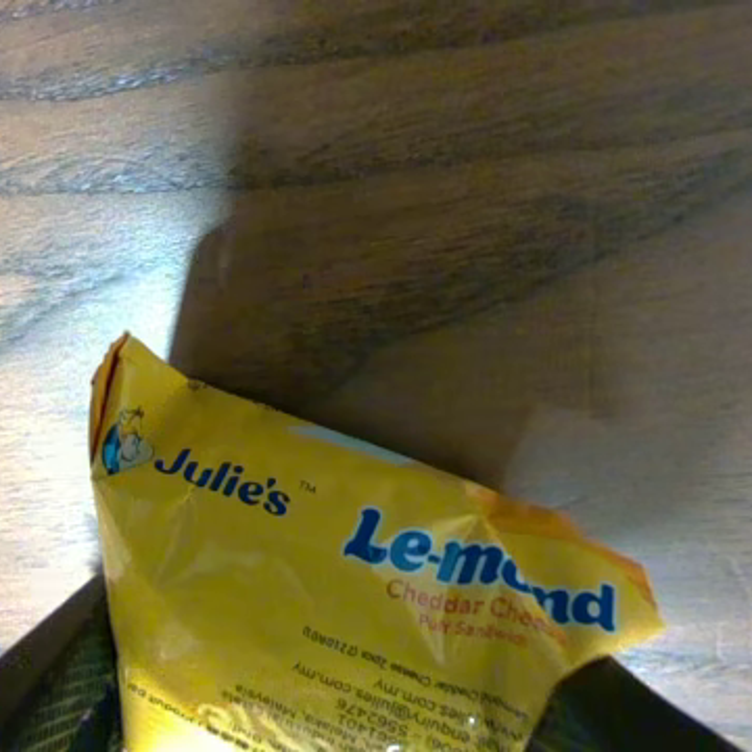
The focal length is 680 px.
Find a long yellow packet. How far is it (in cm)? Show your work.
Location: (362, 606)
Endpoints: (103, 544), (598, 544)
Size in pixels = 598 - 103 = 495 px
Actual size ≈ 5.6 cm
Distance from the camera = focal length · actual size / size in pixels = 680 · 5.6 / 495 = 7.7 cm
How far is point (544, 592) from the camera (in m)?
0.07
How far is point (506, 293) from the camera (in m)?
0.08
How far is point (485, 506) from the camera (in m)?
0.08
